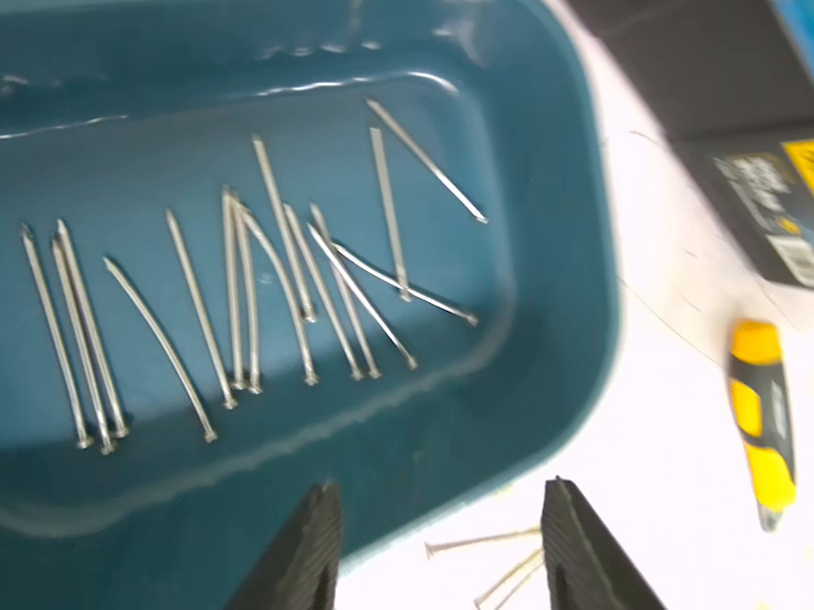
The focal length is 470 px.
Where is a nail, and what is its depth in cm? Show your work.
Pixel: (208, 430)
Edges: (113, 261), (215, 439)
Apparent span = sqrt((215 - 113)^2 + (439 - 261)^2) = 205 px
Physical span: about 7.3 cm
Distance from the camera = focal length * physical span / apparent span = 470 * 7.3 / 205 = 16.7 cm
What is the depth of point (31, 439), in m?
0.16
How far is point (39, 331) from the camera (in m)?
0.16
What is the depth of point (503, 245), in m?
0.22
